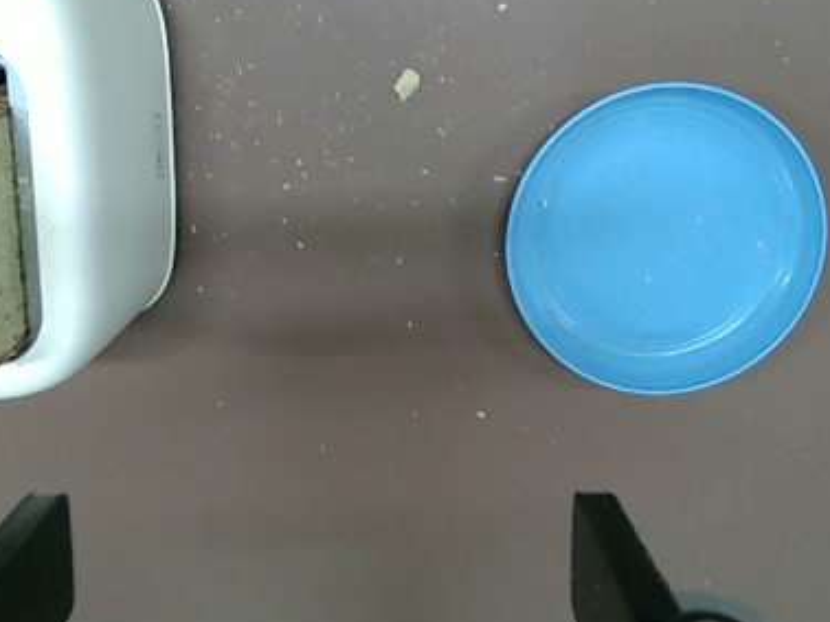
In a list sorted by increasing x-coordinate, would an object exactly at the image centre come after or before the white toaster?
After.
If a tool sits on the right side of the white toaster in the camera's view and pushes it sideways, will the white toaster move away from the gripper?
Yes.
